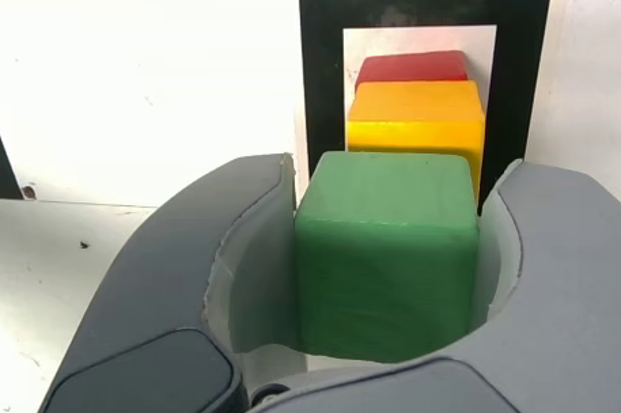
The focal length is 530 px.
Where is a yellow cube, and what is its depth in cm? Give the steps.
Location: (445, 120)
Edge pixels: (347, 122), (483, 139)
Size in the image = √((483 − 347)² + (139 − 122)²) = 137 px
Actual size ≈ 3.7 cm
Distance = focal length × actual size ÷ size in the image = 530 × 3.7 ÷ 137 = 14.3 cm
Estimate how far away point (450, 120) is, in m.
0.144
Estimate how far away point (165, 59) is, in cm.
24.5
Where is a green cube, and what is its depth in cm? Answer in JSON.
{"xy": [386, 231], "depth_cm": 11.1}
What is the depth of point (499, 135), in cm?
23.1
